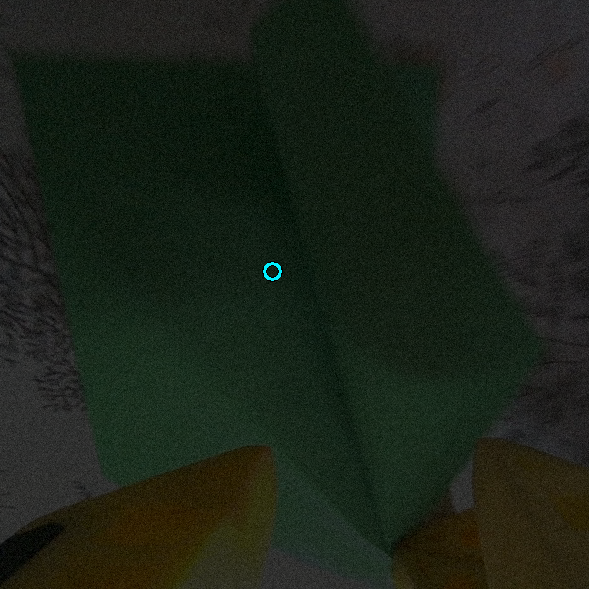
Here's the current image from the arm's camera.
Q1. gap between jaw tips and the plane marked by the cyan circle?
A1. roughly 6.0 centimetres

